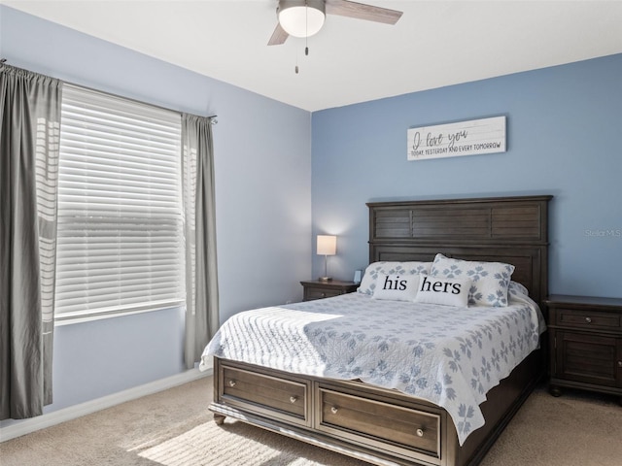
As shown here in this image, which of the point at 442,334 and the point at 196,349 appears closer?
the point at 442,334

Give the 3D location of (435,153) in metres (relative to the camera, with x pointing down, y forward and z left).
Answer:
(-0.79, 4.61, -1.24)

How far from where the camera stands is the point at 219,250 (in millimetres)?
4340

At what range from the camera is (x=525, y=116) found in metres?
4.15

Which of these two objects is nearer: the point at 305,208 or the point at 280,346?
the point at 280,346

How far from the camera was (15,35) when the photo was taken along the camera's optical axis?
2.97 metres

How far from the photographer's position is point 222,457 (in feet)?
8.73

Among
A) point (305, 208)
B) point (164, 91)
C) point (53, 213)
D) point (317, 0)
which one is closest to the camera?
point (317, 0)

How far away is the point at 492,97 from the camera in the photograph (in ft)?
14.1

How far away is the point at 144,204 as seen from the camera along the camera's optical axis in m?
3.74

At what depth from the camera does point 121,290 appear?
3.57m

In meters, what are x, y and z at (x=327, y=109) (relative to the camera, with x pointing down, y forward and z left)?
(-1.44, 5.39, -0.19)

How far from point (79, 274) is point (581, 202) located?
13.1ft

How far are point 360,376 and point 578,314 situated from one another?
2.03 m

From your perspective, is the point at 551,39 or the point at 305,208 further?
the point at 305,208

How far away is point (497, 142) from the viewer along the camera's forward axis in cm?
427

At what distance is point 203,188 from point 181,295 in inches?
37.6

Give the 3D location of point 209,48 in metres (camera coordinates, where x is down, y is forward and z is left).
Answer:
(-1.44, 3.59, 0.79)

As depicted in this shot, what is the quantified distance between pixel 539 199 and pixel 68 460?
12.9ft

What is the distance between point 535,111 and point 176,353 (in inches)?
149

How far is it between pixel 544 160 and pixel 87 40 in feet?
12.5

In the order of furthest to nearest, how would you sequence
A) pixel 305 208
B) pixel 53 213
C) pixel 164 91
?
pixel 305 208, pixel 164 91, pixel 53 213

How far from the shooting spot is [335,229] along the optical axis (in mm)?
5336
